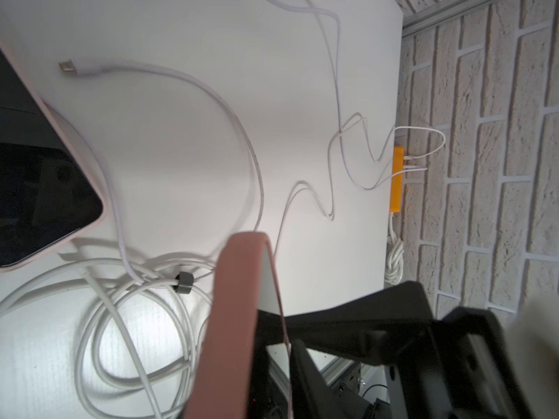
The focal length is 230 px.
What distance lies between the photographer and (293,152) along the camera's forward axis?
0.335m

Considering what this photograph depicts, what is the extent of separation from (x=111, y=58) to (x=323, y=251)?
13.85 inches

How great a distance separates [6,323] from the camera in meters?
0.142

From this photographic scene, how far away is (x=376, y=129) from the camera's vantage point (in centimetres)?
51.9

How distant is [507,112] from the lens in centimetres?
50.4

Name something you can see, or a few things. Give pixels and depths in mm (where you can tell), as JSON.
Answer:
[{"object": "charging cable", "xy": [88, 69]}, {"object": "pale-cased phone", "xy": [15, 174], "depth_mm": 137}]

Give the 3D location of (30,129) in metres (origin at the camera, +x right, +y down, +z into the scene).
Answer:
(-0.160, -0.048, 0.141)

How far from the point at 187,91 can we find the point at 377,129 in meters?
0.423

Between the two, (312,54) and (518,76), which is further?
(518,76)

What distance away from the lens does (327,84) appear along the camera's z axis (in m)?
0.383

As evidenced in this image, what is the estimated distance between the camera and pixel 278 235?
1.058 ft

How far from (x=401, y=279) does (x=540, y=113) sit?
0.419 m

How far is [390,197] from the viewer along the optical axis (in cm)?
60.5

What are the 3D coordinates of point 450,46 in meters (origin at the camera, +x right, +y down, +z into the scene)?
(0.373, -0.334, 0.557)

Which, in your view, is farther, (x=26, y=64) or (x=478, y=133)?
(x=478, y=133)

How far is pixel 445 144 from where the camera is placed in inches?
22.61

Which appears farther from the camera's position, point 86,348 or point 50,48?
point 86,348

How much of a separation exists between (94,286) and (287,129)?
0.267m
